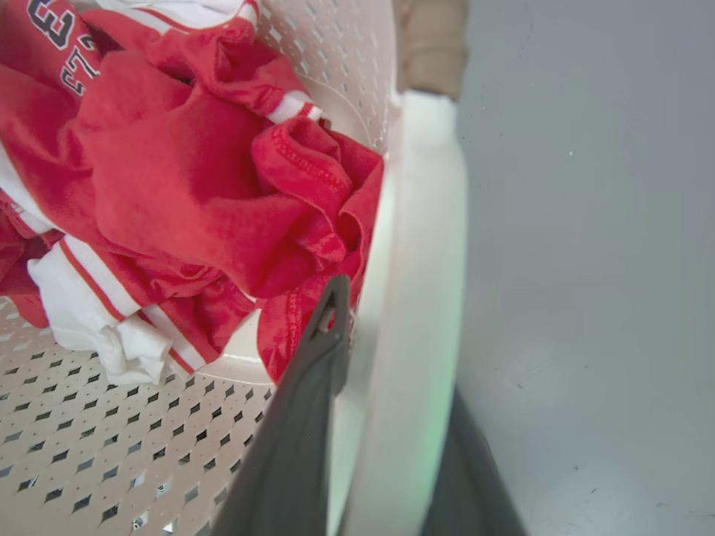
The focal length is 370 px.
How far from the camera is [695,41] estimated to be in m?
0.330

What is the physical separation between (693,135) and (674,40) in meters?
0.092

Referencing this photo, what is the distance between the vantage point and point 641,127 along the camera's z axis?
0.350 m

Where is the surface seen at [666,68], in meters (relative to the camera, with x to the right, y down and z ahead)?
(0.298, -0.193, 0.339)

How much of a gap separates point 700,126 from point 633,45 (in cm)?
10.3

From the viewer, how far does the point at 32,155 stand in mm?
146

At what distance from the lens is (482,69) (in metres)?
0.355

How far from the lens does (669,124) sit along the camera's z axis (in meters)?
0.346

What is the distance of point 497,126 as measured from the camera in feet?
1.175

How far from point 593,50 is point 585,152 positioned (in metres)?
0.097

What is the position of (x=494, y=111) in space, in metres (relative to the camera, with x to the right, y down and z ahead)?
(0.134, -0.154, 0.357)

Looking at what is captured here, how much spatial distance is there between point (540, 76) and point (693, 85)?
0.490 feet

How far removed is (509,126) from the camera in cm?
35.8

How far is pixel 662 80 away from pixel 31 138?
1.600ft

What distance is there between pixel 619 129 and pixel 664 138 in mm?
45

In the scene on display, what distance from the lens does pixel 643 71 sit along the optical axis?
1.122 feet

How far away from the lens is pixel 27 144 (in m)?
0.144

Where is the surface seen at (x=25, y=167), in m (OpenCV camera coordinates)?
(-0.135, -0.041, 0.145)
